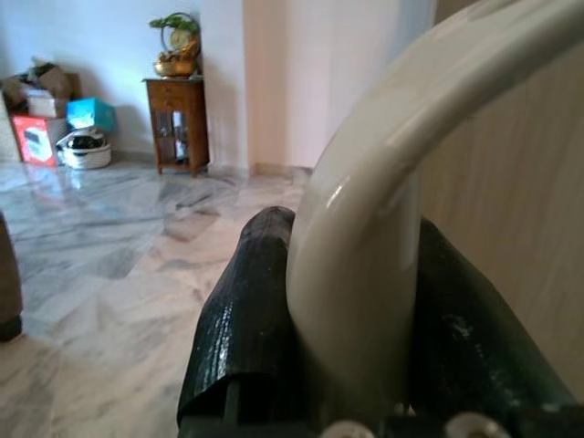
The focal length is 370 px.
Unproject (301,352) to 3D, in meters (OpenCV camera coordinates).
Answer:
(0.001, 0.024, 0.064)

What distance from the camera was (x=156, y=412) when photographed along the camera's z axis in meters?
0.89

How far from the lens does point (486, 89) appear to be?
7.4 centimetres

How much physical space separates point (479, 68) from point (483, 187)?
55.3cm

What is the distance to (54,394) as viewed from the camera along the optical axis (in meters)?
0.94

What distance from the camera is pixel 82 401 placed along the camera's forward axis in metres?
0.92

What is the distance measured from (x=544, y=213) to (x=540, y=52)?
579mm

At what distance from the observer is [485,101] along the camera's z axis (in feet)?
0.25

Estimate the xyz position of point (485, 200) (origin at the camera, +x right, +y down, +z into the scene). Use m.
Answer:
(0.298, -0.022, 0.568)

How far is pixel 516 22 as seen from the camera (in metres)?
0.07

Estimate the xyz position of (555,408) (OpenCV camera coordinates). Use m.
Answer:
(0.050, 0.037, 0.071)

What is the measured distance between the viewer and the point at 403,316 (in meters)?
0.07

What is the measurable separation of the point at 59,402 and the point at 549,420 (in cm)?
113.9

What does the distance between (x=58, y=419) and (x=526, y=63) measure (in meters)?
1.13

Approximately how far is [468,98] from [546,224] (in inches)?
23.11

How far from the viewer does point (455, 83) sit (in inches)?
2.97

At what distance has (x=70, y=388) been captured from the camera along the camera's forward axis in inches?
37.62
